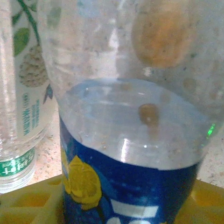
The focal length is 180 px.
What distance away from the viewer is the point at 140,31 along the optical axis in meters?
0.095

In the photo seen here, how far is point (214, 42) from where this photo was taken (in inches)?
3.37

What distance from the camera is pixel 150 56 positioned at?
0.098 metres

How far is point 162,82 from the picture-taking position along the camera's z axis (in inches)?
3.99

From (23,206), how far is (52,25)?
97 millimetres

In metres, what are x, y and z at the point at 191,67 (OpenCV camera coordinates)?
(0.041, -0.023, 0.093)

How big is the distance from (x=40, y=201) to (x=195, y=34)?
0.101 metres

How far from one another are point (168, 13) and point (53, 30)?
67 mm

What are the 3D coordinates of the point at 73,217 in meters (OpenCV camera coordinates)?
(-0.012, 0.034, 0.058)

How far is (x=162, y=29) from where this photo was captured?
0.091m

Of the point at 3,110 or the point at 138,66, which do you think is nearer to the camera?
the point at 3,110

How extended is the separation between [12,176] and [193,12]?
149 mm

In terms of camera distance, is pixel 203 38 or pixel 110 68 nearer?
pixel 203 38

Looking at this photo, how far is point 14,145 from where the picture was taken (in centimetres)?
9.7

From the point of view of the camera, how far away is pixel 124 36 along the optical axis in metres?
0.099

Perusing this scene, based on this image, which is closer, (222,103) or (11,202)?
(11,202)

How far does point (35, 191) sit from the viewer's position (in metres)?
0.071
